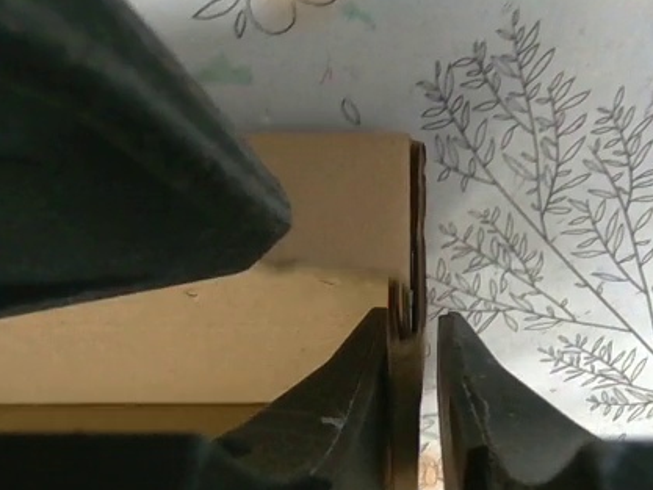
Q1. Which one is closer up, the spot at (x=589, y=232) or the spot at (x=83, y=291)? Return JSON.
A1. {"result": "spot at (x=83, y=291)"}

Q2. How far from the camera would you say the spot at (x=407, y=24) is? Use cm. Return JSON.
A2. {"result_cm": 12.6}

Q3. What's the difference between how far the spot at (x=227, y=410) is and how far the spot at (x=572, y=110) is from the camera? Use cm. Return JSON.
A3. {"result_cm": 4.1}

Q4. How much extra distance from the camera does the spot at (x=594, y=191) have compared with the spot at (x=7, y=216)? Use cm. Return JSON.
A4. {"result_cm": 9.8}

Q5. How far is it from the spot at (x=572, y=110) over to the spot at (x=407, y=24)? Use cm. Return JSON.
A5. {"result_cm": 3.8}

